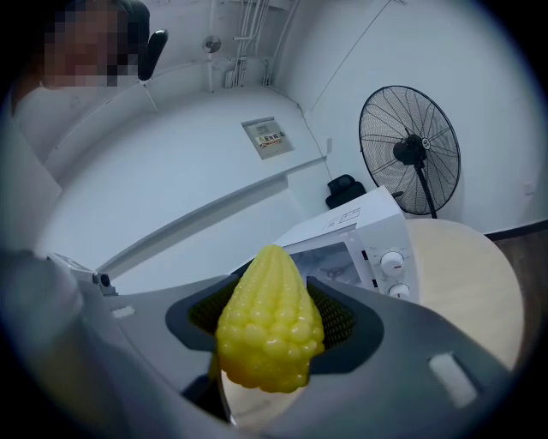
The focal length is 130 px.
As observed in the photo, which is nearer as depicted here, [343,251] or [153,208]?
[343,251]

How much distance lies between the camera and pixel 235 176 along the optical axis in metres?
1.170

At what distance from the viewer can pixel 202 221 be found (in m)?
1.154

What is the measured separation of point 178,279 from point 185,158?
116.5cm

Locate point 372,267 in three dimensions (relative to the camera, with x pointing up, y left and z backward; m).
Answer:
(-0.097, -0.184, -0.202)

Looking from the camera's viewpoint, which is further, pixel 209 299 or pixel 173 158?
pixel 173 158

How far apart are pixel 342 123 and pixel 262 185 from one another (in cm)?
115.9

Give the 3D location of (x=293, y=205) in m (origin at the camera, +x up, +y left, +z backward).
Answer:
(0.118, -0.209, -1.446)

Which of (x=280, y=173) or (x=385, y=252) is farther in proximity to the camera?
(x=280, y=173)

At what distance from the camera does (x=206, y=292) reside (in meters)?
0.074

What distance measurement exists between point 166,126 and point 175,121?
123 millimetres

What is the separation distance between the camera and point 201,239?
1.123 meters

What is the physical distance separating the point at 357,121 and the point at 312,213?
1115mm

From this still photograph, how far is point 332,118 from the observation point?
49.12 inches

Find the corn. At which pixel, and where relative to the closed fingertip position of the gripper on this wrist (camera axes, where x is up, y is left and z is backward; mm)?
(269, 317), offset (-17, -3, 31)

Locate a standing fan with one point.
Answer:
(409, 163)

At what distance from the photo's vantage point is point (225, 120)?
4.071 ft

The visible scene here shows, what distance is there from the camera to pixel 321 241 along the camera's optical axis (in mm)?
290

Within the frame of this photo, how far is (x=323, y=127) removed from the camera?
4.617 feet
